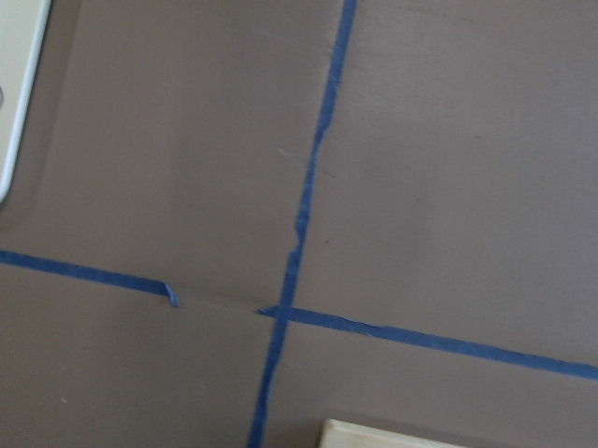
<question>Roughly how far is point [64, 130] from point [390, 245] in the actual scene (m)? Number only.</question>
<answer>0.265</answer>
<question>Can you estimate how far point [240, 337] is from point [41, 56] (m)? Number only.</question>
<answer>0.267</answer>
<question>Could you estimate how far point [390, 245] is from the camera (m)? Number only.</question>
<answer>0.327</answer>
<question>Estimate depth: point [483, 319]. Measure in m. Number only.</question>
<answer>0.323</answer>
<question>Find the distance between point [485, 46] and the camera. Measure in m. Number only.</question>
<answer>0.338</answer>
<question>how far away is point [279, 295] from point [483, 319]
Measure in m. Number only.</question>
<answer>0.153</answer>
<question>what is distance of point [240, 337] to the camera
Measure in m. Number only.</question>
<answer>0.322</answer>
